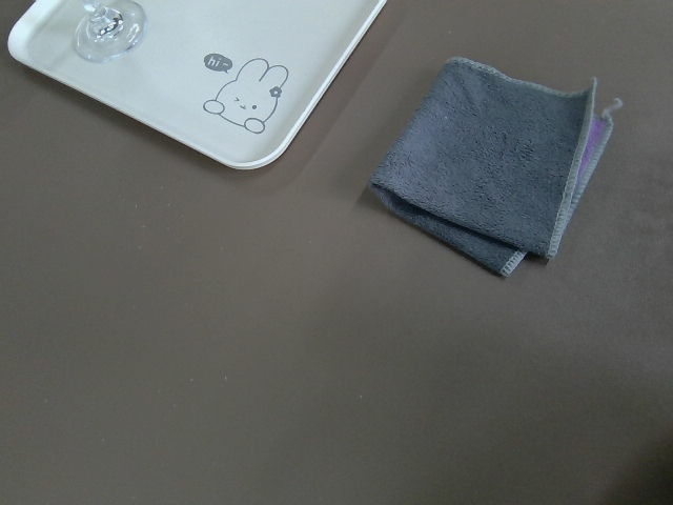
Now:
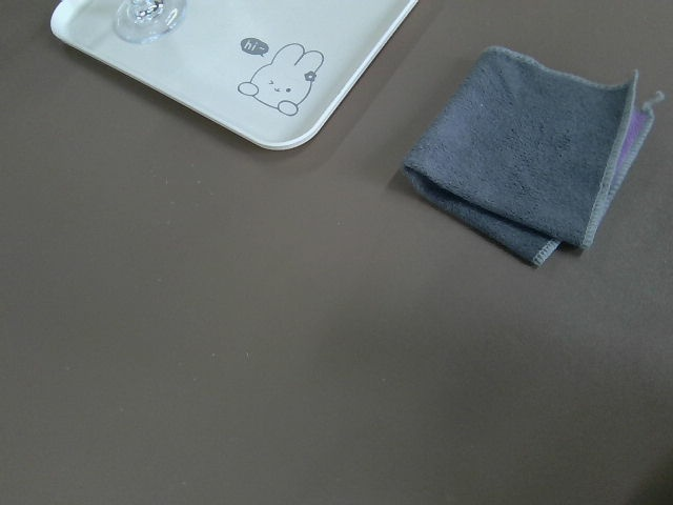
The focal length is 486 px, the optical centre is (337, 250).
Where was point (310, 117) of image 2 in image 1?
[277, 135]
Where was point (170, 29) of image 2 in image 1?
[132, 47]
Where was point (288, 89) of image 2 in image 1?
[254, 106]
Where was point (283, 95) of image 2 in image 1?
[249, 112]
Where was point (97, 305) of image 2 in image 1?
[71, 335]
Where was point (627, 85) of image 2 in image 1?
[586, 93]
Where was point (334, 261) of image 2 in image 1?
[308, 280]
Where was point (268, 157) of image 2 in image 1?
[237, 176]
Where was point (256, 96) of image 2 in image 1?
[222, 114]
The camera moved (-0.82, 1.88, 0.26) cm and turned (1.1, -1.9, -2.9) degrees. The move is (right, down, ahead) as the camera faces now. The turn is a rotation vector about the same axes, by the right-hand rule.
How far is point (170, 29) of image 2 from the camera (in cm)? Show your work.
In image 1: (132, 47)
Lens distortion: small
With the camera's turn undone = (132, 47) rotated by (-1.1, 1.9, 2.9) degrees = (162, 51)
Shift in y = 51 - 29 = 22 px
Pixels from centre = 51 - 250 = -199 px
Depth = (focal length * move down - pixels from centre * move ahead) / shift = (486 * 1.88 - (-199) * 0.26) / 22 = (913.68 - (-51.74)) / 22 = 965.42 / 22 = 43.9 cm
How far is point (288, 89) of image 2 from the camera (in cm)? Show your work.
In image 1: (254, 106)
Lens distortion: small
With the camera's turn undone = (254, 106) rotated by (-1.1, 1.9, 2.9) degrees = (278, 113)
Shift in y = 113 - 89 = 24 px
Pixels from centre = 113 - 250 = -137 px
Depth = (focal length * move down - pixels from centre * move ahead) / shift = (486 * 1.88 - (-137) * 0.26) / 24 = (913.68 - (-35.62)) / 24 = 949.3 / 24 = 39.6 cm
